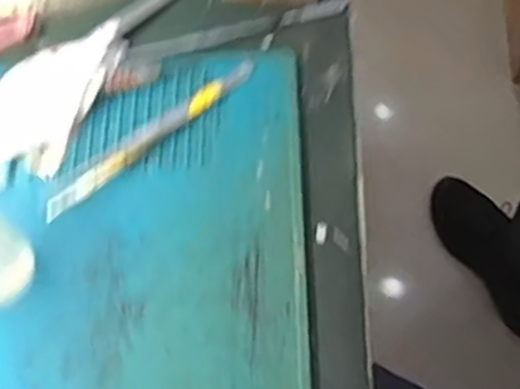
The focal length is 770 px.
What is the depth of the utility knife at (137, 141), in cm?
43.0
